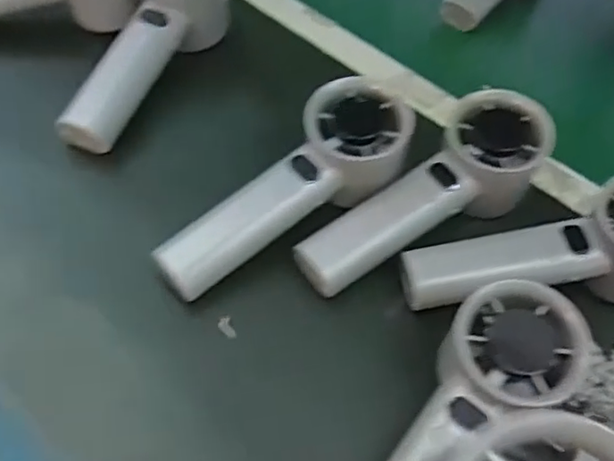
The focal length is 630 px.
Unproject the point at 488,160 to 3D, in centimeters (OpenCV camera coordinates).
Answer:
(10.1, -3.9, 35.1)

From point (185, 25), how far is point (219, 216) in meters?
0.15

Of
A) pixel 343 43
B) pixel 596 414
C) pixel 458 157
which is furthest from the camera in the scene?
pixel 343 43

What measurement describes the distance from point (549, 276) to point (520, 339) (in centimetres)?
6.2

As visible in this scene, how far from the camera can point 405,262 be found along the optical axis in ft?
1.12

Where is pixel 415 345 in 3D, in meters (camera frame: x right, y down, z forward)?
(0.059, 0.062, 0.340)

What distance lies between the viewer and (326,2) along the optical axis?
26.07 inches

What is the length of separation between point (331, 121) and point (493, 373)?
6.35 inches

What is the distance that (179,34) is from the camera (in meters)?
0.41

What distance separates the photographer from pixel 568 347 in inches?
10.97

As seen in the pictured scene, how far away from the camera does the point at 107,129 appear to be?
14.91 inches

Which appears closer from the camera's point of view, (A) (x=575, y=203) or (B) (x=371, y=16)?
(A) (x=575, y=203)

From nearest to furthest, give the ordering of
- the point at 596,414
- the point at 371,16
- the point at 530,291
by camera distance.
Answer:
the point at 530,291
the point at 596,414
the point at 371,16

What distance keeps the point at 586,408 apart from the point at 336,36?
318 mm

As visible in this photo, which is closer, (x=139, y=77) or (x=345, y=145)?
(x=345, y=145)

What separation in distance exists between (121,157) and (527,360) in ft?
0.88

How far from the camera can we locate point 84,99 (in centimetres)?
37.8

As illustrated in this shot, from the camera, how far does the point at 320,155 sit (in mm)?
344

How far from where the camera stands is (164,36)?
403 mm

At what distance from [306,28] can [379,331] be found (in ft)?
0.85

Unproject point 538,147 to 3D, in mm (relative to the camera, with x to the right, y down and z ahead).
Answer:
(130, -46, 353)

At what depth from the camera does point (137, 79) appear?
391mm

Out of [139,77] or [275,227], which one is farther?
[139,77]
